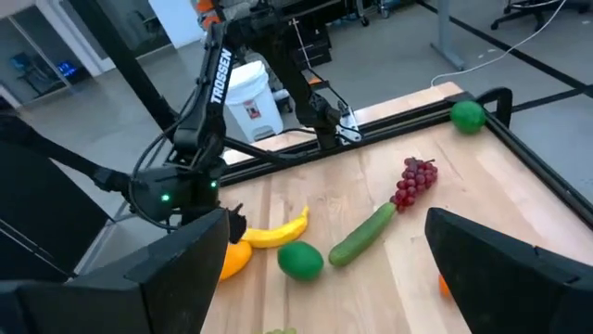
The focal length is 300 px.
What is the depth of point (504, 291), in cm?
7.0
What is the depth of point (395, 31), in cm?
359.5
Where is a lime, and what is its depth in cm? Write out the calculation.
Position in the image: (468, 116)
Edges: (467, 101), (467, 134)
Size in pixels = 134 − 101 = 33 px
True size ≈ 7.3 cm
Depth = focal length × true size / size in pixels = 300 × 7.3 / 33 = 66.4 cm
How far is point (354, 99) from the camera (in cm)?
272.3
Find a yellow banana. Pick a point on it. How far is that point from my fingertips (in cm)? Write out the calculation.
Where the fingertips would meet: pixel (326, 219), depth ≈ 10.9 cm
Yellow banana: pixel (262, 237), depth ≈ 61.8 cm
Forward = object depth − fingertip depth = 61.8 − 10.9 = 50.9 cm
Right of the fingertips ≈ -8.3 cm
Down from the fingertips ≈ 12.4 cm
Distance = √(forward² + right² + down²) = √(50.9² + (-8.3)² + 12.4²) = 53.0 cm
